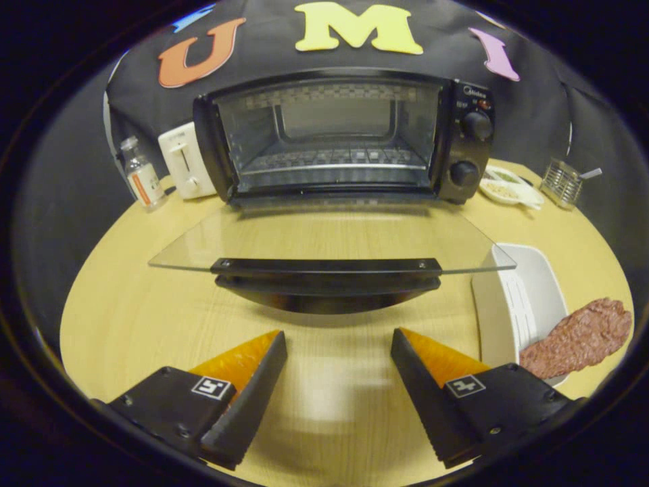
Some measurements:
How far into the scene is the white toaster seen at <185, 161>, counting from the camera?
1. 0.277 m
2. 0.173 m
1.

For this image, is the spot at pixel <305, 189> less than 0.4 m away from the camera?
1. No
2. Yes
2.

